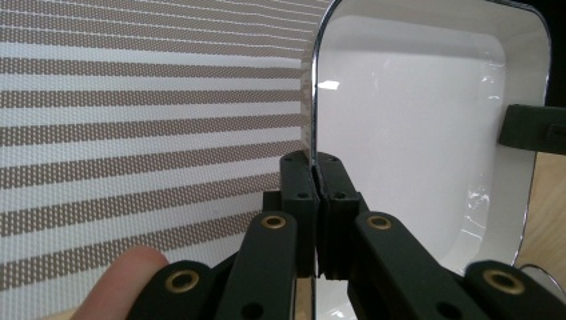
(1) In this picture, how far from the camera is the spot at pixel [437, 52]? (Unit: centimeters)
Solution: about 16.2 cm
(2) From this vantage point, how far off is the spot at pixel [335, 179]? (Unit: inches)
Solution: about 3.5 in
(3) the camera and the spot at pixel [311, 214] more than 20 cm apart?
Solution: no
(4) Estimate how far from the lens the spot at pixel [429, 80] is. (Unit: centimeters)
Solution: about 16.2 cm
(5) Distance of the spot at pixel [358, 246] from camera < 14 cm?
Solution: yes
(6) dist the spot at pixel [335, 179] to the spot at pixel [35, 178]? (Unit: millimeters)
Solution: about 148 mm
